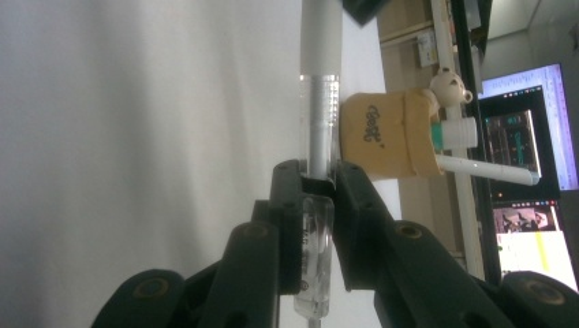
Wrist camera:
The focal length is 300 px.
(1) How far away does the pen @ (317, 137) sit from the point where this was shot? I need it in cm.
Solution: approximately 9.3 cm
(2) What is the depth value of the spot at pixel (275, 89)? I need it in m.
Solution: approximately 0.189 m
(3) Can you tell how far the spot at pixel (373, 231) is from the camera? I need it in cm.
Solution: approximately 7.5 cm
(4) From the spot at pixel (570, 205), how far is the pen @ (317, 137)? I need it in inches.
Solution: approximately 98.0 in
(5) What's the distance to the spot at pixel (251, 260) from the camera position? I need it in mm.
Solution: approximately 60 mm
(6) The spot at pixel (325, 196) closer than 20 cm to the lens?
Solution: yes
